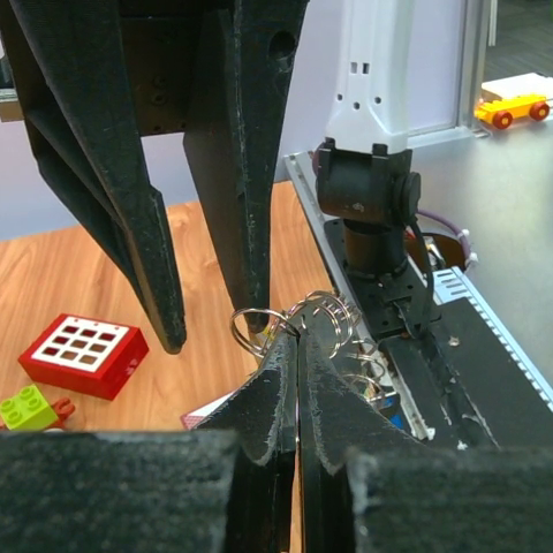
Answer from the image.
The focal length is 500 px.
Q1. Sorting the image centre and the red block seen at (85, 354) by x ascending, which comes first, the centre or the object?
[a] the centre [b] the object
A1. b

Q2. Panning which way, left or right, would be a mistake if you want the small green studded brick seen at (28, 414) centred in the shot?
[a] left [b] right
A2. b

